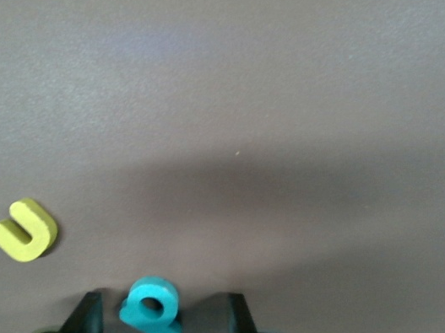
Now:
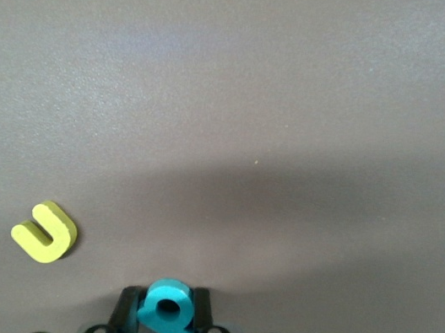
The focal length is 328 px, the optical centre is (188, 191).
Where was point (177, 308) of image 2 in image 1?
[161, 306]
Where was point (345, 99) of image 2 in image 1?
[326, 86]
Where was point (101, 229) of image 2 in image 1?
[82, 226]
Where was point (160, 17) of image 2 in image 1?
[134, 6]
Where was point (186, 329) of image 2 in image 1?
[169, 326]
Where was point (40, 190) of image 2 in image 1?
[18, 188]
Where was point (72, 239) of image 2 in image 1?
[52, 236]
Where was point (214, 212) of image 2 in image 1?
[196, 204]
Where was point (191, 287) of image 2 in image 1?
[174, 284]
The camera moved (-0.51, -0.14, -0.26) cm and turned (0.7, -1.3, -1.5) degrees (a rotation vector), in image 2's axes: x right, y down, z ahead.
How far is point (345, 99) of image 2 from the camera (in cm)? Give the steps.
Same point in image 1: (326, 86)
Lens distortion: small
Without the rotation = (326, 86) rotated by (-0.7, 1.3, 1.5) degrees = (337, 93)
Disparity in x = 337 - 345 = -8 px, too small to triangulate
Depth: about 14.3 cm
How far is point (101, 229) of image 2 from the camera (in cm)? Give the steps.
Same point in image 1: (82, 226)
Lens distortion: small
Without the rotation = (82, 226) rotated by (-0.7, 1.3, 1.5) degrees = (89, 227)
Disparity in x = 89 - 101 = -12 px
Pixels from centre = 89 - 188 = -99 px
Depth = (focal length * move right - pixels from centre * move ahead) / disparity = (328 * (-0.51) - (-99) * (-0.26)) / (-12) = (-167.28 - 25.74) / (-12) = -193.02 / (-12) = 16.1 cm
